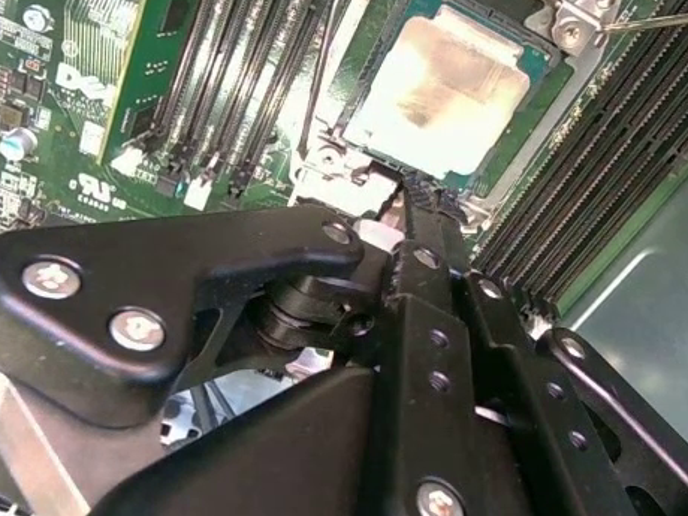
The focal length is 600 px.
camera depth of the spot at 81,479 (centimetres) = 6.2
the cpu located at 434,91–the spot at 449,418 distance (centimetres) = 12.7
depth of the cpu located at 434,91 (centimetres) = 18.0
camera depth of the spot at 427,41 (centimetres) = 17.2
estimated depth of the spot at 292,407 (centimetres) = 7.4
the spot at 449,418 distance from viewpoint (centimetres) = 7.6
